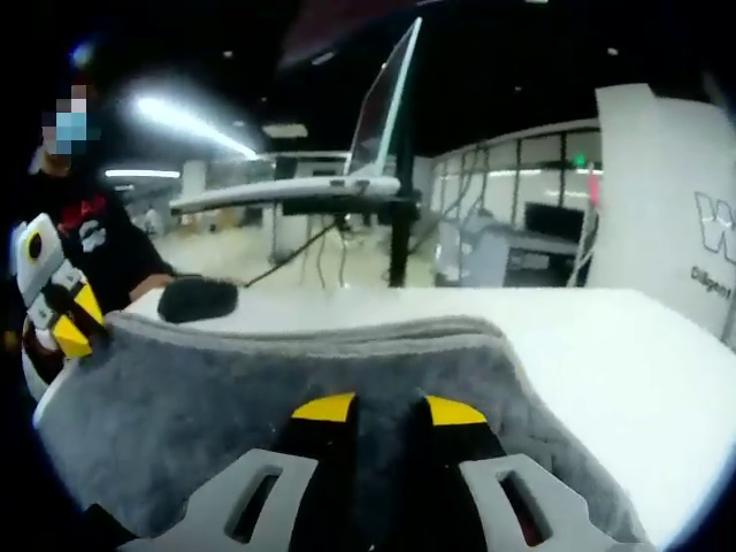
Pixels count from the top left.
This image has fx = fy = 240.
the depth at the spot at pixel (373, 162)? Reply in plain English.
=> I'd say 23.7 cm.
how far away is the spot at pixel (566, 375) from the camera in this shot
Reply in plain English.
=> Depth: 14.9 cm.
I want to know how far the spot at pixel (403, 437) is from the camera. Reply in plain English.
=> The spot at pixel (403, 437) sits about 9.5 cm away.
Compute the depth of the spot at pixel (499, 143) in camera coordinates. Reply in plain English.
=> That's 342.1 cm.
the depth at the spot at pixel (354, 304)? Reply in plain English.
=> Roughly 26.0 cm.
